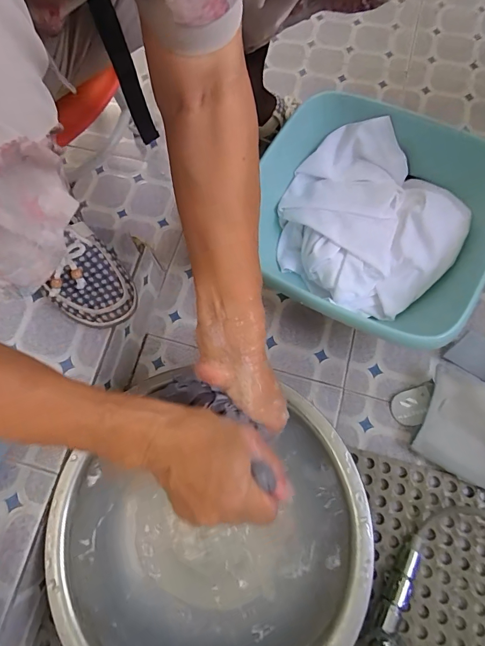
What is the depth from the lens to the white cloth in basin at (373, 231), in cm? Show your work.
Opposite edges: (283, 272), (404, 151)
Real span parallel to the image plane ≈ 25.1 cm
Span in the image = √((404 - 283)² + (272 - 151)²) = 171 px
Focal length ≈ 390 px
Depth = focal length × real span / span in the image = 390 × 25.1 / 171 = 57.2 cm
